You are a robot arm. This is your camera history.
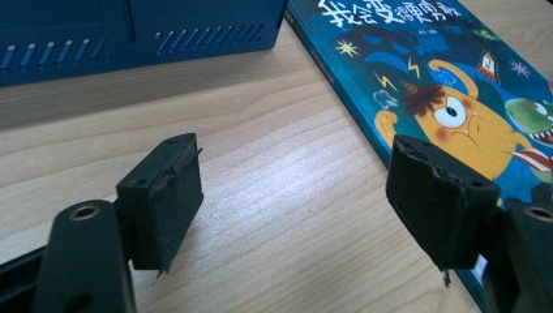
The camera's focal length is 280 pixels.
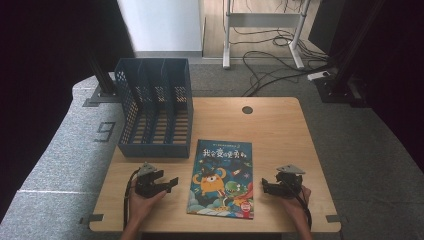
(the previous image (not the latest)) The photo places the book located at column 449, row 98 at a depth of 0.201 metres.
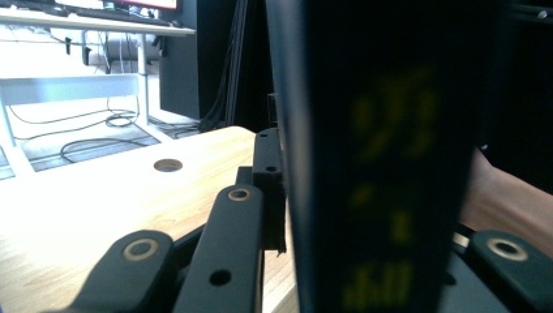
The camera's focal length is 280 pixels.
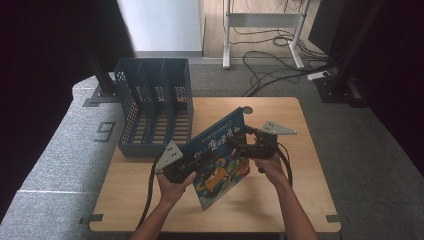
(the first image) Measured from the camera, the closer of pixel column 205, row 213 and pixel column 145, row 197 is pixel column 145, row 197.
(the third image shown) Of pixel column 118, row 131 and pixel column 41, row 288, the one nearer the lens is pixel column 41, row 288.
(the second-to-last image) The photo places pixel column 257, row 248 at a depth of 0.064 metres.
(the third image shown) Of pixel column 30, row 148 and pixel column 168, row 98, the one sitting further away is pixel column 168, row 98.
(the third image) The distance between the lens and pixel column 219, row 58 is 1.730 metres.
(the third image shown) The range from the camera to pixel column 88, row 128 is 1.915 metres.
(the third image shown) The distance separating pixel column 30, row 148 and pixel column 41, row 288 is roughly 1.777 metres.
